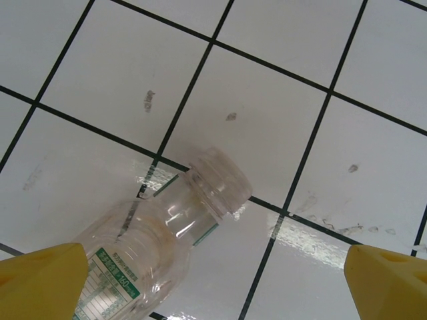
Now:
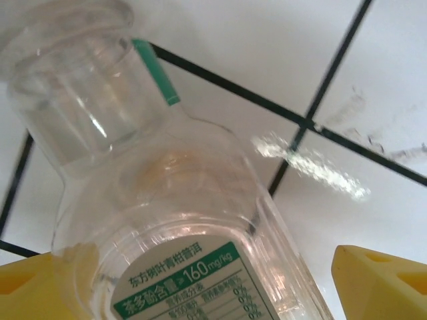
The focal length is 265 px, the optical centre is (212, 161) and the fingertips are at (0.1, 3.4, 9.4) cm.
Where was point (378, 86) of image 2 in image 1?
[323, 190]
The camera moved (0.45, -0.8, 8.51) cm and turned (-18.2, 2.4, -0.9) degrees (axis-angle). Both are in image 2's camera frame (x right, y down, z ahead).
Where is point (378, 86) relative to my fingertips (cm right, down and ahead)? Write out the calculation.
Match in image 1: (323, 190)
Lens distortion: small
Without the rotation = (323, 190) rotated by (18.2, -2.4, 0.9) degrees = (312, 107)
Shift in x = 312 - 378 = -66 px
Pixels from centre = 312 - 212 = 100 px
Depth = (focal length × move right - pixels from centre × move ahead) / shift = (265 × 0.45 - 100 × 8.51) / (-66) = (119.25 - 851) / (-66) = -731.75 / (-66) = 11.1 cm
Right of the camera ≈ 7.1 cm
Down from the camera ≈ -3.2 cm
From the fingertips = (right, down, depth) - fingertips = (7.1, -3.2, 11.1) - (0.1, 3.4, 9.4) = (7.0, -6.6, 1.7) cm
Would closing now pinch that exact spot? no
